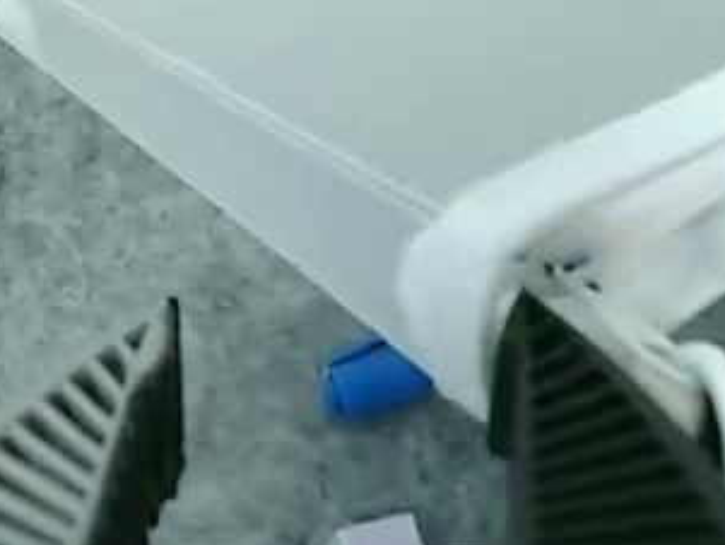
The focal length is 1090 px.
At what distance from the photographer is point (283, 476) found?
0.688 feet

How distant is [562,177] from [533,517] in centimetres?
4.7

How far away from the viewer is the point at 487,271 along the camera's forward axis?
0.123 metres

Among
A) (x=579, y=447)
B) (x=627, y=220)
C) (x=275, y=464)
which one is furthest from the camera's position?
(x=275, y=464)

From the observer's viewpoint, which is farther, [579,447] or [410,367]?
[410,367]

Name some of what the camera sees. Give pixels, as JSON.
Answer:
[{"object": "pouch", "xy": [487, 34]}]

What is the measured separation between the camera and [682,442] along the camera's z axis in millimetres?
101

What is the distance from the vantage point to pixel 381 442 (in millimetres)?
212

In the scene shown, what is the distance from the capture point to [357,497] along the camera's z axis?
20.9cm

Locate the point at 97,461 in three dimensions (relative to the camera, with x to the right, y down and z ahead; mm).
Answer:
(-24, 17, 98)

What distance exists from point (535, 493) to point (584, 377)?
0.058 feet

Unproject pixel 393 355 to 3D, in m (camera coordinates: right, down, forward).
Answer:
(0.006, 0.016, 0.215)

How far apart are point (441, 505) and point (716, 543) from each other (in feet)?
0.399

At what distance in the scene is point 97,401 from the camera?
0.348ft

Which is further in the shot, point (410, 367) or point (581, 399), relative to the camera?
point (410, 367)

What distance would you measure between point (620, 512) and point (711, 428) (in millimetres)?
29

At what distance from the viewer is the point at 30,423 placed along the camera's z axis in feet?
0.336

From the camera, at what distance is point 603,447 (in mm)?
102
